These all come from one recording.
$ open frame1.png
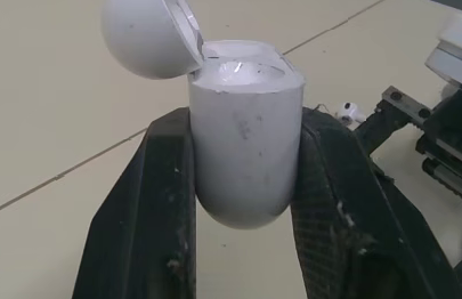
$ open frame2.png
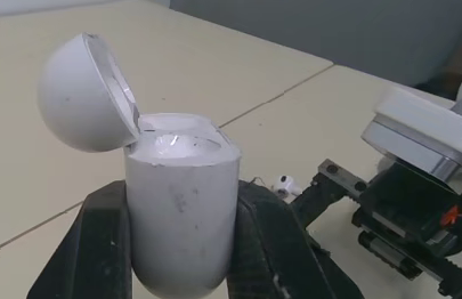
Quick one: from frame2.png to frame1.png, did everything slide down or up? up
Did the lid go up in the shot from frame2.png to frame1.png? yes
